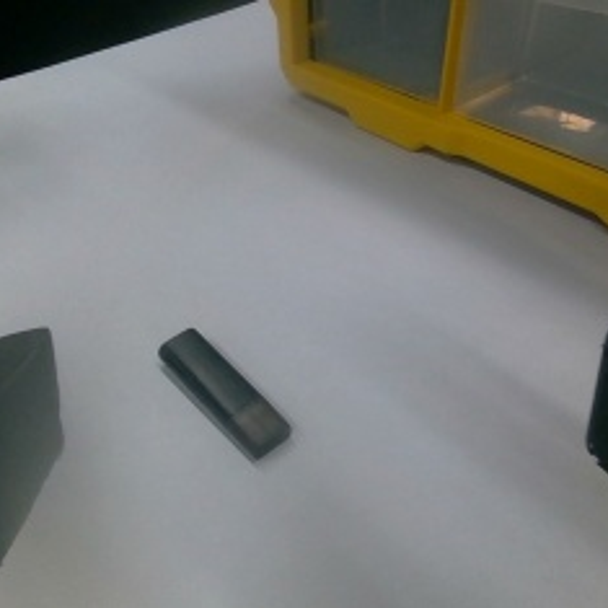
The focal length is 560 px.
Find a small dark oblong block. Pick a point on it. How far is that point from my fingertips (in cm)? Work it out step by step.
Where the fingertips would meet: pixel (317, 342), depth ≈ 11.2 cm
Small dark oblong block: pixel (241, 412), depth ≈ 19.6 cm
Forward = object depth − fingertip depth = 19.6 − 11.2 = 8.4 cm
Right of the fingertips ≈ -2.0 cm
Down from the fingertips ≈ 2.9 cm
Total distance = √(forward² + right² + down²) = √(8.4² + (-2.0)² + 2.9²) = 9.1 cm
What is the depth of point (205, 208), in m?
0.305
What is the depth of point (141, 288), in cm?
26.0
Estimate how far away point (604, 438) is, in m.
0.087
